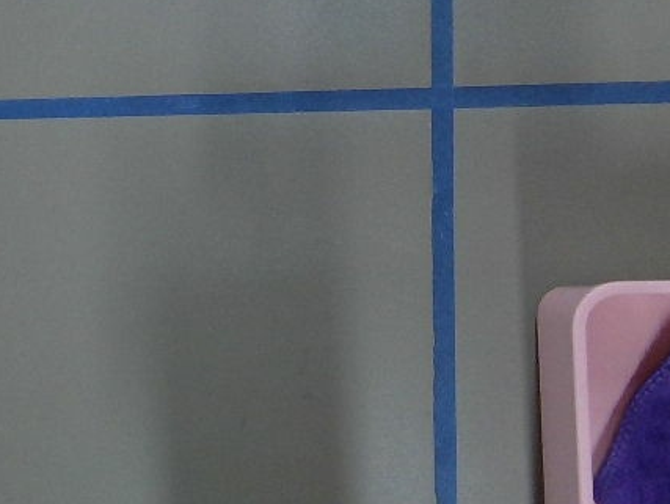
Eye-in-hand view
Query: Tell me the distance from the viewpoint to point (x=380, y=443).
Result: 34.1 centimeters
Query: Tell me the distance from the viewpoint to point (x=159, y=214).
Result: 34.5 centimeters
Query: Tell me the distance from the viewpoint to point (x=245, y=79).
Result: 34.0 centimeters
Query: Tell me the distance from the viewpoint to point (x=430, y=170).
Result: 33.6 centimeters
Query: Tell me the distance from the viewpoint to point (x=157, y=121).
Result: 34.4 centimeters
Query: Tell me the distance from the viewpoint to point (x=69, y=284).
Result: 34.9 centimeters
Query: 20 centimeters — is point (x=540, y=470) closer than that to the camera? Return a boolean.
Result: False
